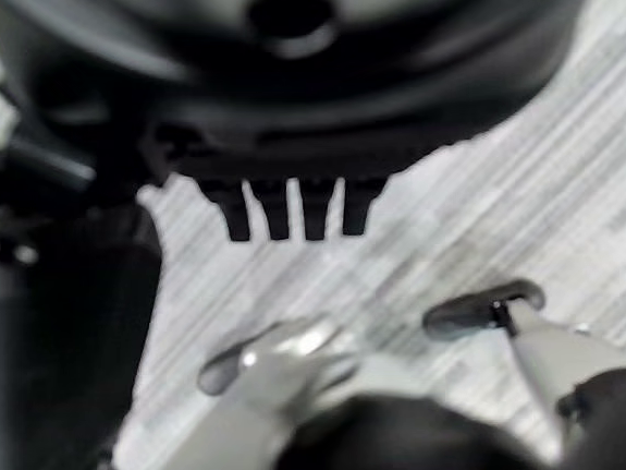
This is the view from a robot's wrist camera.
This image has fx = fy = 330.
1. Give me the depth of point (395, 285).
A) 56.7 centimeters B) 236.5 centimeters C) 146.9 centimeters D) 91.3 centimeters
A
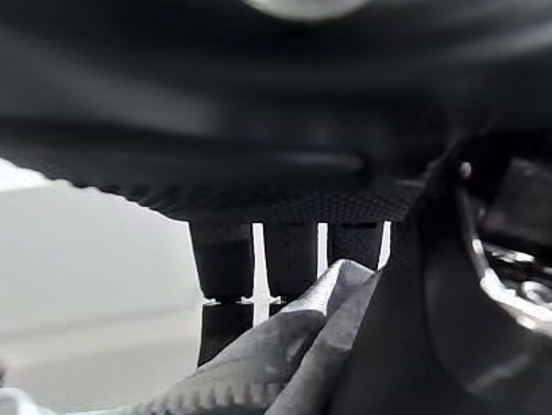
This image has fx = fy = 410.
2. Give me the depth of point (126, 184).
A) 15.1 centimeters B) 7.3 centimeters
B
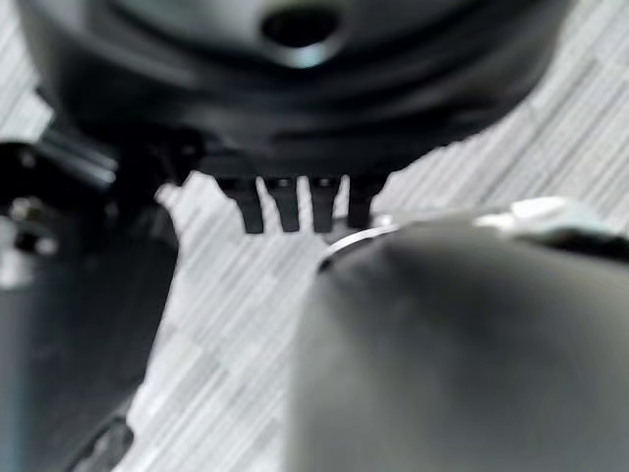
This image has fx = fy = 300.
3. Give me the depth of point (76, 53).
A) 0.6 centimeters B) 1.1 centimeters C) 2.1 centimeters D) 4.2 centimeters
D
